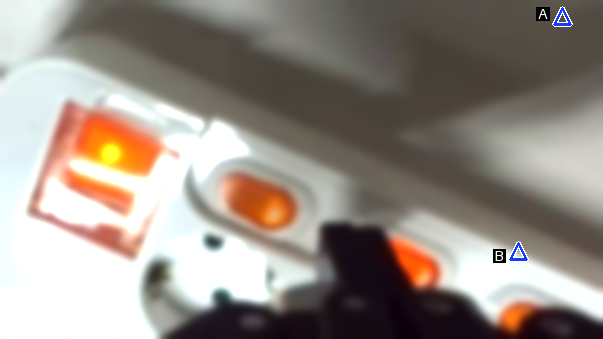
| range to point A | 21.2 cm |
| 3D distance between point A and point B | 6.6 cm |
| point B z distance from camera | 20.1 cm |
